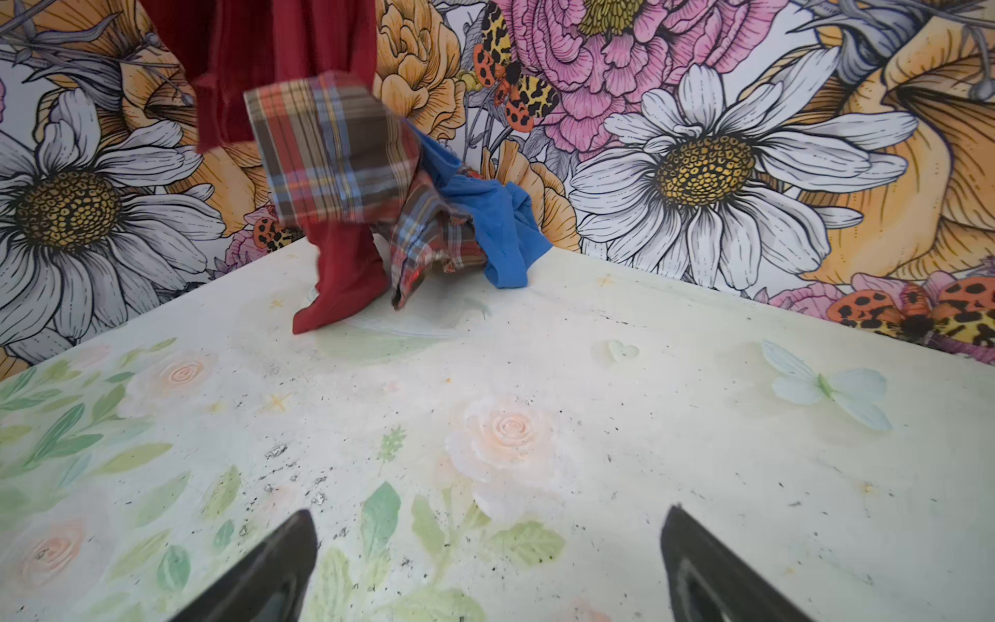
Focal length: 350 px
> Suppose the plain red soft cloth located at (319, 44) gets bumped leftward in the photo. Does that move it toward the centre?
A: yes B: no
B
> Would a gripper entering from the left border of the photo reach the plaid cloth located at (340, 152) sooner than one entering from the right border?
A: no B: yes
B
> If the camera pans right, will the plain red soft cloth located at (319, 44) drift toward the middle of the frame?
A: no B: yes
A
